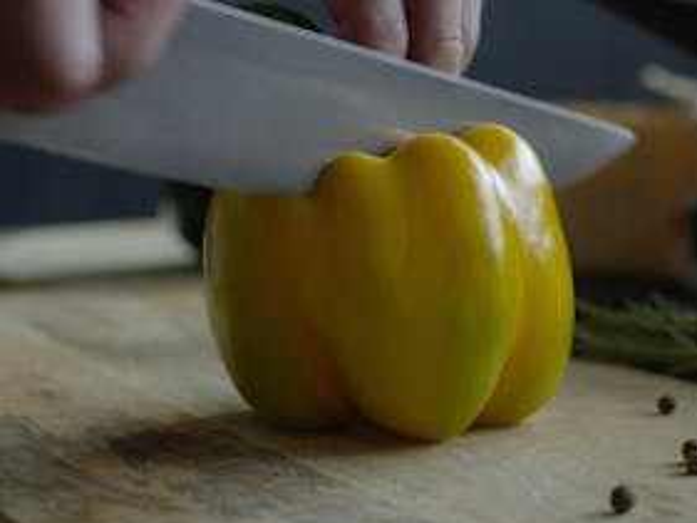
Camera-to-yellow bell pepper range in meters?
Roughly 0.76 metres.
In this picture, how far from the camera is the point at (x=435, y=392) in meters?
Roughly 0.76 metres.
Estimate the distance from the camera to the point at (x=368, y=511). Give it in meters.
Roughly 0.71 metres.
